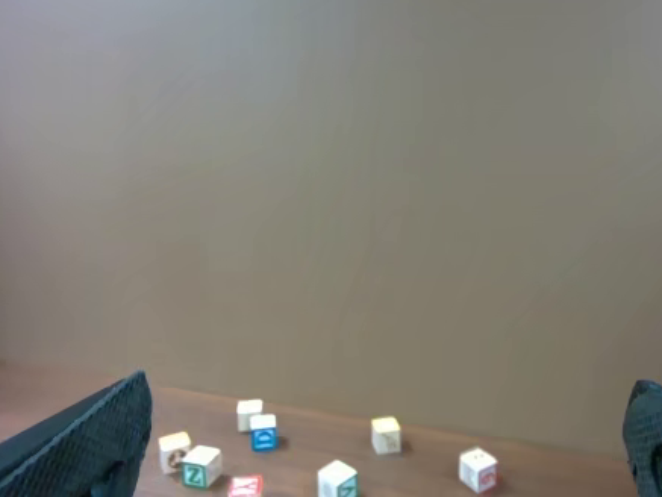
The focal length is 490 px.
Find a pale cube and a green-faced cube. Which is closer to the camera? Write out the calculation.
Pale cube: at (250, 406), depth ~ 65.3 cm
Green-faced cube: at (203, 459), depth ~ 53.4 cm
Depths: 53.4 < 65.3
Closer to the camera: green-faced cube
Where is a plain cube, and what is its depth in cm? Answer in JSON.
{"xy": [385, 428], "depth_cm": 60.3}
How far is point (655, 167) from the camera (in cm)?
55.1
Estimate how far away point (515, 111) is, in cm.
58.6
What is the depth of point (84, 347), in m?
0.822
